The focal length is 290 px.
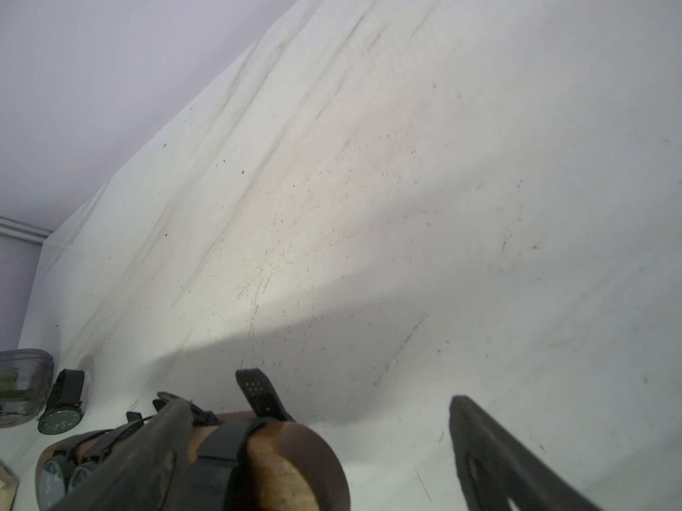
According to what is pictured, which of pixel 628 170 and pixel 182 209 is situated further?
pixel 182 209

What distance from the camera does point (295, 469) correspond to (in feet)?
0.362

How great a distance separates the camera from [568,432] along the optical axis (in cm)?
14.6

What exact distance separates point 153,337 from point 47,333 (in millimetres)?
344

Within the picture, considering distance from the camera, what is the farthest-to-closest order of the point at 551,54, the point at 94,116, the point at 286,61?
the point at 94,116, the point at 286,61, the point at 551,54

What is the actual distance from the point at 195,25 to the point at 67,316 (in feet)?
1.547

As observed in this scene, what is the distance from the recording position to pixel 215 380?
0.254 metres

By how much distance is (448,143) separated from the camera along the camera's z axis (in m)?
0.211

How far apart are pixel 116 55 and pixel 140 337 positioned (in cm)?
36.0

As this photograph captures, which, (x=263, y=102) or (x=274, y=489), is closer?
(x=274, y=489)

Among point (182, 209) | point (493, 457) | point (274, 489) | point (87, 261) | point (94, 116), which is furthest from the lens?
point (87, 261)

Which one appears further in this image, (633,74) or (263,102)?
(263,102)

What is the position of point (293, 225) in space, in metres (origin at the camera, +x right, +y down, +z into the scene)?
(-0.045, -0.026, 0.258)

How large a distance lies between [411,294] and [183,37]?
43.5 centimetres

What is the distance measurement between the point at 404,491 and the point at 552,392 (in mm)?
93

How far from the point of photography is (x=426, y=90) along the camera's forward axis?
0.230m

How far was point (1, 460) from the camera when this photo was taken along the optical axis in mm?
426

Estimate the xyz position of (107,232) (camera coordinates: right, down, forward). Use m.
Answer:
(-0.396, -0.036, 0.449)

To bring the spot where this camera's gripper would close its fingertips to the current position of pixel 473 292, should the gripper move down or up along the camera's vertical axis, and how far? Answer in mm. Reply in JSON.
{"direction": "up", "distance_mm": 28}

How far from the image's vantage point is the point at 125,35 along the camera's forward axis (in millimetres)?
350

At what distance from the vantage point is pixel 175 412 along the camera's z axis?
0.083 m

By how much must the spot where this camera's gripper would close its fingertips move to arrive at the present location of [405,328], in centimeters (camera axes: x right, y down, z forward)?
(4.9, -0.5, 9.5)

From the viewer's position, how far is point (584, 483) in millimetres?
140

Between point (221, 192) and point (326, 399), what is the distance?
24.3 cm

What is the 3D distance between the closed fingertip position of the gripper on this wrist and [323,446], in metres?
0.039

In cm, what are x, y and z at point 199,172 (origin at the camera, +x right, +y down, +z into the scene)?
(-18.6, -10.1, 35.7)

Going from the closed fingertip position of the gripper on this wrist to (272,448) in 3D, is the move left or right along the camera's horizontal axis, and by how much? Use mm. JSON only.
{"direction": "left", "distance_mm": 20}
